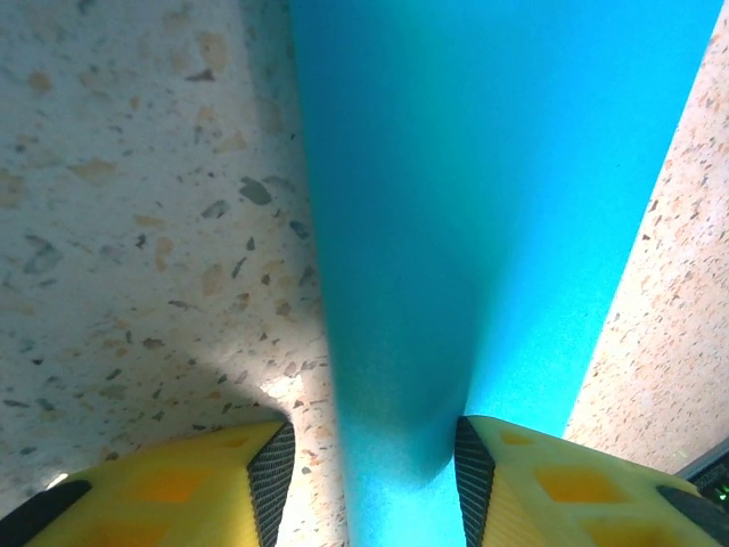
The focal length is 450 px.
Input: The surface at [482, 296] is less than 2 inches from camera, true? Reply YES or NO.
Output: NO
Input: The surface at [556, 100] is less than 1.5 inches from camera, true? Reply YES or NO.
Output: NO
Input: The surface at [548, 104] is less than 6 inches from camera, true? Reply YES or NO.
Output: YES
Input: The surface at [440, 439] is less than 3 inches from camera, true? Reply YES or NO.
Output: NO
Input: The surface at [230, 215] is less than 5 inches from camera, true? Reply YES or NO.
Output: YES
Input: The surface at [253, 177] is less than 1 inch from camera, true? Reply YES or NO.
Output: NO
